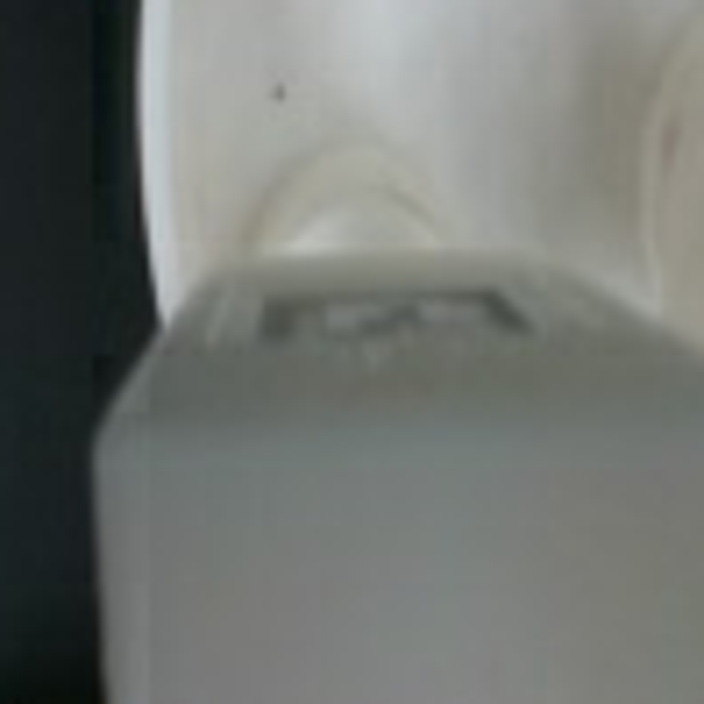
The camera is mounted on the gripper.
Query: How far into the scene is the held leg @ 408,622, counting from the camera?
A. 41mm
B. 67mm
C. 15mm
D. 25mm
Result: B.
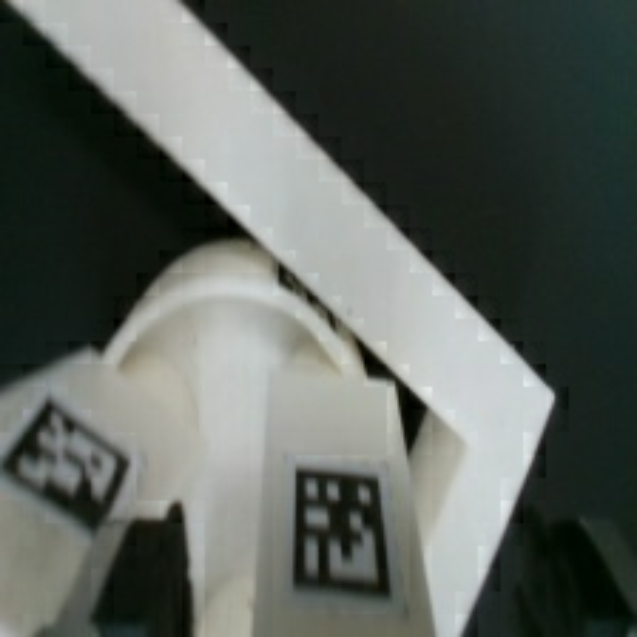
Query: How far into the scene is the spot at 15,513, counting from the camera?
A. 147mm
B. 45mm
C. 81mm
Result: C.
